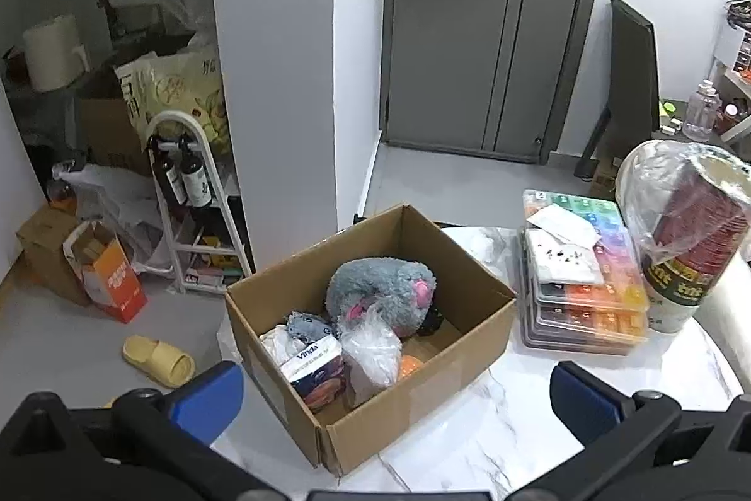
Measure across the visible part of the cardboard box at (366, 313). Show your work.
Physical span ≈ 17.9 cm
Opposite edges: (317, 244), (434, 409)
Span in pixels = √((434 − 317)² + (409 − 244)²) = 202 px
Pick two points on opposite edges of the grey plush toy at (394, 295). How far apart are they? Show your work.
Physical span ≈ 9.4 cm
Opposite edges: (330, 281), (430, 304)
Span in pixels = √((430 − 330)² + (304 − 281)²) = 103 px
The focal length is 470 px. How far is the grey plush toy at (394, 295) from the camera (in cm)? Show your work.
Distance = focal length × physical span / span in pixels = 470 × 9.4 / 103 = 42.9 cm
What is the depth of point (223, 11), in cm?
79.4
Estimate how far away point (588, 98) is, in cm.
178.7
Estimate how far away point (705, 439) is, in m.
0.076
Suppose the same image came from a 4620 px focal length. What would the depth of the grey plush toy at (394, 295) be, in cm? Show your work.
Distance = focal length × physical span / span in pixels = 4620 × 9.4 / 103 = 421.6 cm
